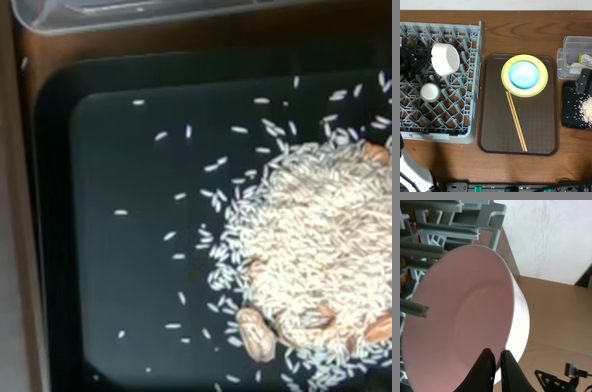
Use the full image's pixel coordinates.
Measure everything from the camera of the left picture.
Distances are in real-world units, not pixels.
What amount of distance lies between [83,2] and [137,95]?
55mm

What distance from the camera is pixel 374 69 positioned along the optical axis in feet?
1.017

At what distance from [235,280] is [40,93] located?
5.24 inches

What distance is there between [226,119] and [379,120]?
0.233 feet

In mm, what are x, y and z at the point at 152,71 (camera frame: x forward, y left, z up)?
(295, 22, 61)

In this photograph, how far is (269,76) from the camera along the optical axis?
1.011ft

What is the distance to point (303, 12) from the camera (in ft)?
1.010

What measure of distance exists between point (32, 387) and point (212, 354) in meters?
0.095

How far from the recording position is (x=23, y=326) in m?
0.307

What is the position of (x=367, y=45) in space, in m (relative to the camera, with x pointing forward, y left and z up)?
(0.299, -0.076, 0.069)

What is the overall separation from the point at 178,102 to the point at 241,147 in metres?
0.038

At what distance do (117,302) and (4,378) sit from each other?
74 millimetres

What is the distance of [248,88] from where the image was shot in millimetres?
308

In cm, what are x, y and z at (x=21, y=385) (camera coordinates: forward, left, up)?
(30.8, 9.3, -10.1)

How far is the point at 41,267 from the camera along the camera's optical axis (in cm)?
29.1

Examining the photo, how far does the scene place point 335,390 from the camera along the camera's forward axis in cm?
31.4

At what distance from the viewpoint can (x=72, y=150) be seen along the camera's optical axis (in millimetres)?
306

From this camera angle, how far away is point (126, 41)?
30.5 centimetres
